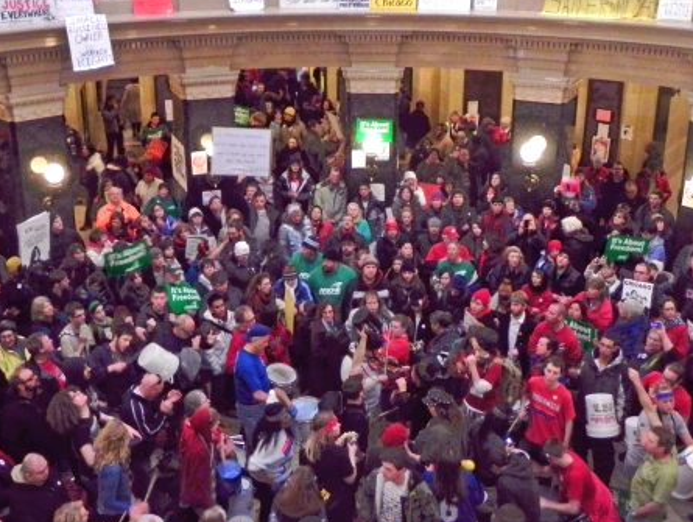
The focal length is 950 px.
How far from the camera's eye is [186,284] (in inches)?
423

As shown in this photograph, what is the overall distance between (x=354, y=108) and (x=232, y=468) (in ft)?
32.0

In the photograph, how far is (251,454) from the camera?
8414mm

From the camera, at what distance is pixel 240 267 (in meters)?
11.8

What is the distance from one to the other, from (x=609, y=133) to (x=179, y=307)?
12.4 metres

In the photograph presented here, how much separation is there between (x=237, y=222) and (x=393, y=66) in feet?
17.7

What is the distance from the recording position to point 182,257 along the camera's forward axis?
497 inches

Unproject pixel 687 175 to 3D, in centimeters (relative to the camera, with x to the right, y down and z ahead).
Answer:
(528, -133, 1468)

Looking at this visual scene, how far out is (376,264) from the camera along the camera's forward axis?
10.8 m

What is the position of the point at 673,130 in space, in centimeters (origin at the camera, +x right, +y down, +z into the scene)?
(678, -271, 1961)

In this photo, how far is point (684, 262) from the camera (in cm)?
1162

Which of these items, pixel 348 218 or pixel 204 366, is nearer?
pixel 204 366

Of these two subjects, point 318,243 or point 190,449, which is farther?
point 318,243

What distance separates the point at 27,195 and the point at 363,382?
817cm

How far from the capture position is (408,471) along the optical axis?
7091mm

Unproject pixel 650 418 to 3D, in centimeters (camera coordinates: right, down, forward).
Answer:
(256, 132, 805)

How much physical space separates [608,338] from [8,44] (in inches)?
373

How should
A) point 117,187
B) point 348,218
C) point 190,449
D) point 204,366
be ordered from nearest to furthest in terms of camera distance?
point 190,449 < point 204,366 < point 348,218 < point 117,187

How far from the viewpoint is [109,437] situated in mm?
7105

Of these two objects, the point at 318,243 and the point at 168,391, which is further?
the point at 318,243

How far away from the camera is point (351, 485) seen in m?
7.58

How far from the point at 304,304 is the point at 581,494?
4.15 metres

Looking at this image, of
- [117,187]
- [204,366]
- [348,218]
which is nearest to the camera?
[204,366]
